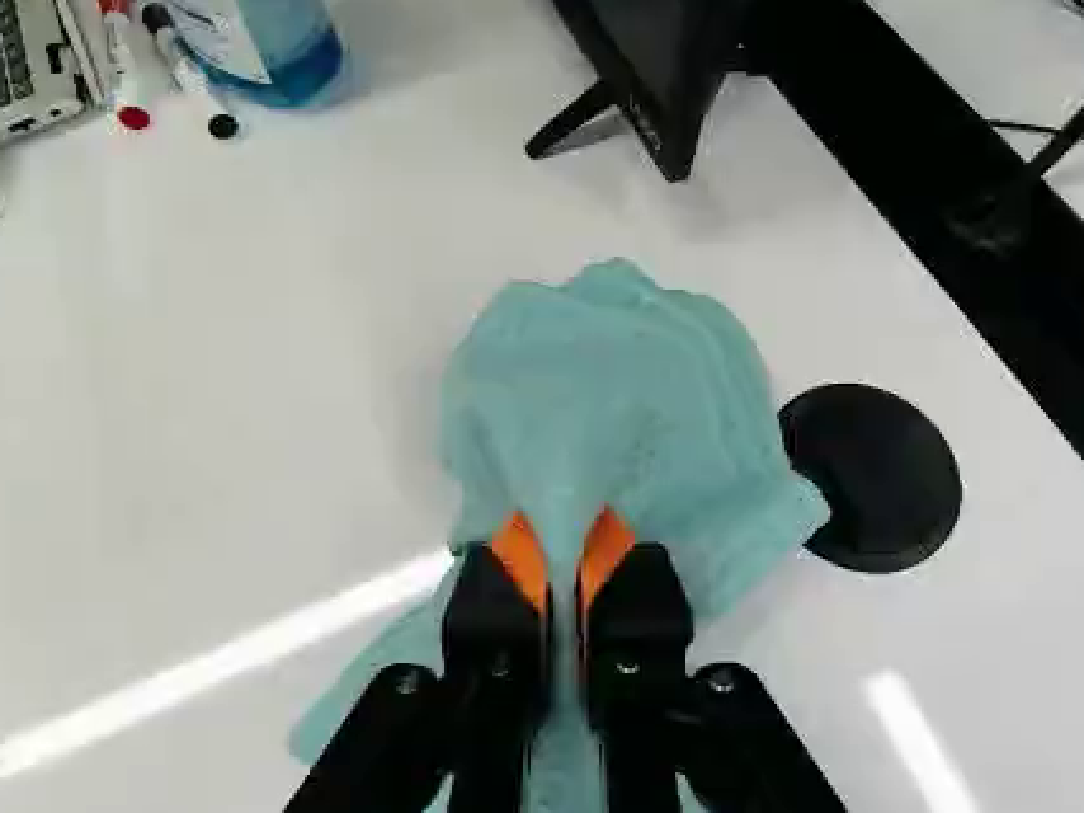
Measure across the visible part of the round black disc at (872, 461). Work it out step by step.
Actual size ≈ 8.8 cm
Edges: (855, 385), (898, 571)
Size in the image = √((898 − 855)² + (571 − 385)²) = 191 px
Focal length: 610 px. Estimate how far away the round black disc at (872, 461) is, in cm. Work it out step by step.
Depth = focal length × actual size ÷ size in the image = 610 × 8.8 ÷ 191 = 28.1 cm
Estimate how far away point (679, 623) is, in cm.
12.3
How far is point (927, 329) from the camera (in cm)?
30.8
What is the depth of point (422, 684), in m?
0.126
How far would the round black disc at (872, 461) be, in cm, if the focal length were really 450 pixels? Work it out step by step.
Depth = focal length × actual size ÷ size in the image = 450 × 8.8 ÷ 191 = 20.7 cm
